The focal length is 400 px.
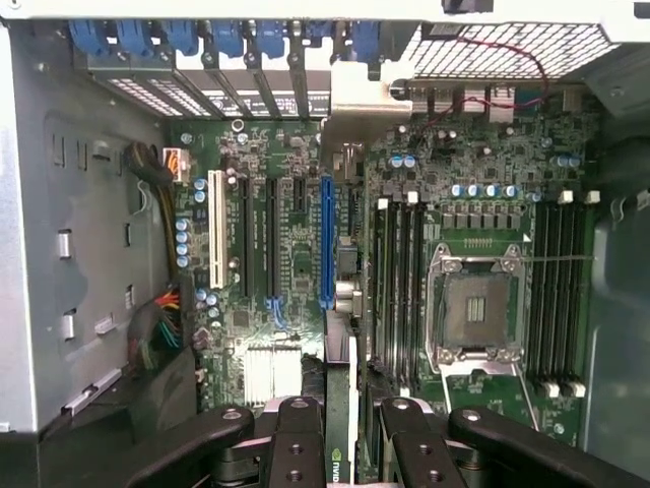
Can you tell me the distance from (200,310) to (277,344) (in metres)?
0.06

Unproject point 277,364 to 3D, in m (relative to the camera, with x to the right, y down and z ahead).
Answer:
(-0.036, 0.089, 0.309)

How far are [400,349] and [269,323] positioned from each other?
0.340 feet

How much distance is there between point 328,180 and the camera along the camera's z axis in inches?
11.46

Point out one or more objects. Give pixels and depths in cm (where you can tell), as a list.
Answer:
- gpu [337,461]
- motherboard [296,255]: 30.4 cm

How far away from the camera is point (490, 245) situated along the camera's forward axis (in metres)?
0.31

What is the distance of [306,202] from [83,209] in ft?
0.48

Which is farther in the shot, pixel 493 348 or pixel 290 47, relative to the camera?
pixel 493 348

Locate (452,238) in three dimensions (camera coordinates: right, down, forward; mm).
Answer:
(98, -8, 305)

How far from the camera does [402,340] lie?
31.1cm

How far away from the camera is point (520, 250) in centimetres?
30.6

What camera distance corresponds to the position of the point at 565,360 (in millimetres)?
314

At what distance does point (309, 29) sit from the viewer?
0.588 feet

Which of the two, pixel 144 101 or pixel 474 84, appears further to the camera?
pixel 474 84

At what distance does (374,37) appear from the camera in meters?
0.17

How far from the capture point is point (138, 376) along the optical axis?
23.1cm

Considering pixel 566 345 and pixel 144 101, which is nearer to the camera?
pixel 144 101

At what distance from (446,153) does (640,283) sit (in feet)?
0.51
